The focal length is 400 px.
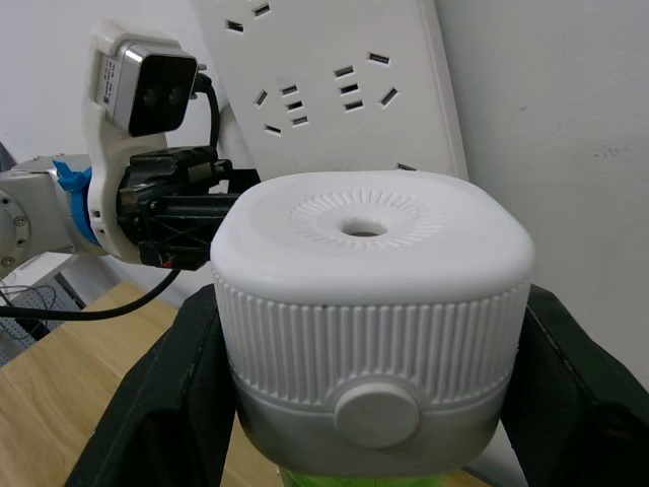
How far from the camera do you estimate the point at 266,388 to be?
0.067 metres

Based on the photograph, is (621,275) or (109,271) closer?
(621,275)

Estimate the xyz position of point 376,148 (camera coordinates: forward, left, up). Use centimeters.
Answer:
(17.6, -2.3, 4.3)

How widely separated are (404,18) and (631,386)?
13.4 centimetres

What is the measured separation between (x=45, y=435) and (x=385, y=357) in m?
0.511

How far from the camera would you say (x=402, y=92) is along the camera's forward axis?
6.17 inches

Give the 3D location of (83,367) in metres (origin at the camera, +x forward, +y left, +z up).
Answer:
(0.497, 0.304, -0.154)

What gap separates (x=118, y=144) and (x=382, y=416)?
0.609 feet

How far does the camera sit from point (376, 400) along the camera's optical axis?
0.062 m

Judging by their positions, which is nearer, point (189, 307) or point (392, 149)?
point (189, 307)

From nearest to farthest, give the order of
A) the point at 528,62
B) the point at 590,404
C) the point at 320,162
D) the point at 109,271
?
the point at 590,404
the point at 528,62
the point at 320,162
the point at 109,271

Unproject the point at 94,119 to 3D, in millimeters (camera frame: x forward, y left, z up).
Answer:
(181, 106, 59)

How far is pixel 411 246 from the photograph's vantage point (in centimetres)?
6.5

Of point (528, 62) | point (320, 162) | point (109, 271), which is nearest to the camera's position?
point (528, 62)

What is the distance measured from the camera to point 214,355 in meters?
0.069

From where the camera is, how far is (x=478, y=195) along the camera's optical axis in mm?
84

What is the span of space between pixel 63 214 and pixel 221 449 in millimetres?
209

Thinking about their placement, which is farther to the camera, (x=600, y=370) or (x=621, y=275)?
(x=621, y=275)

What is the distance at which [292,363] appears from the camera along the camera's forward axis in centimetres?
6.3

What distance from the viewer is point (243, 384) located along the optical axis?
7.0 centimetres

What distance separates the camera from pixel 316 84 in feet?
0.565

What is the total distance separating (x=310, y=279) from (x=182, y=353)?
0.026m

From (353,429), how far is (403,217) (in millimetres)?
40
